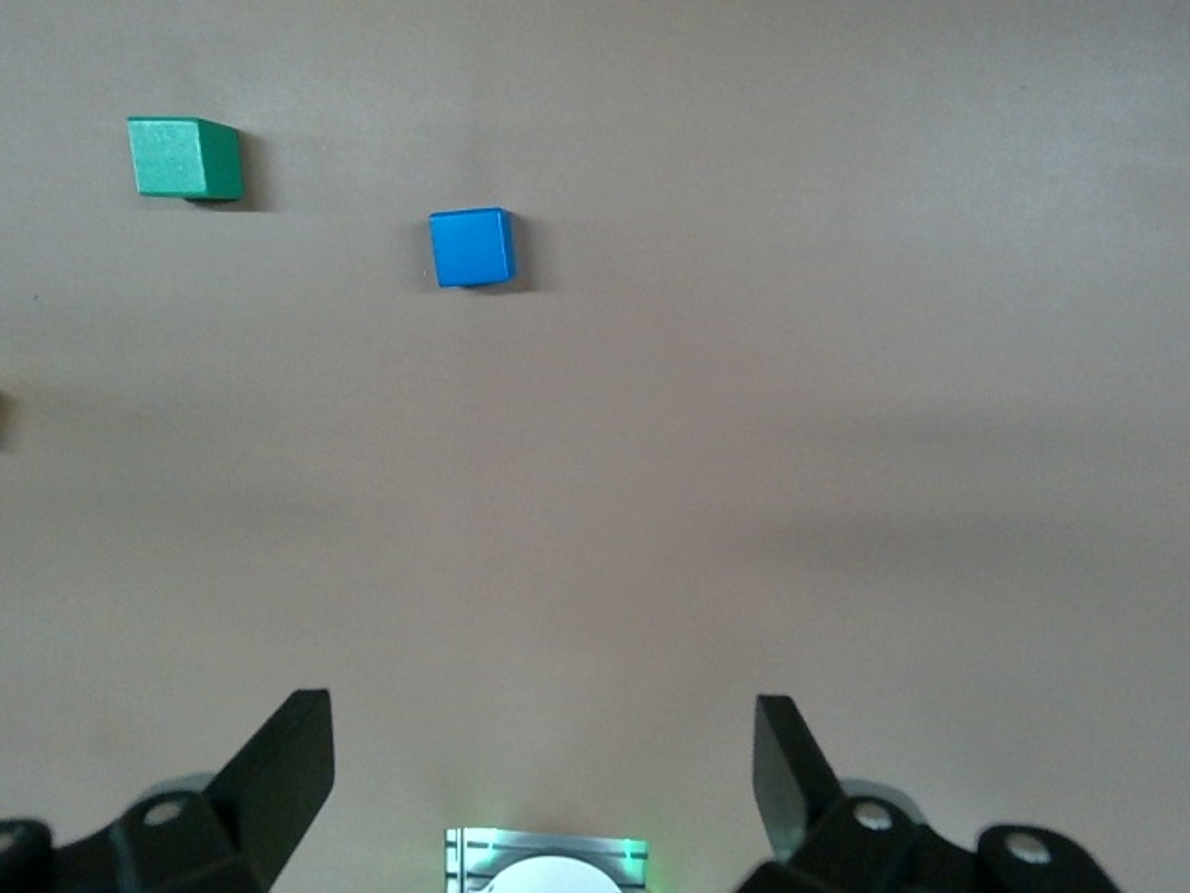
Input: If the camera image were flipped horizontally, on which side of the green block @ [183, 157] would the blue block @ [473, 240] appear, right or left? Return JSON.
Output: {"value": "left"}
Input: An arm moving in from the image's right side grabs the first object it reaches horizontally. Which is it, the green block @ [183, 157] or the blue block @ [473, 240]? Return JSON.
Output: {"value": "the blue block"}
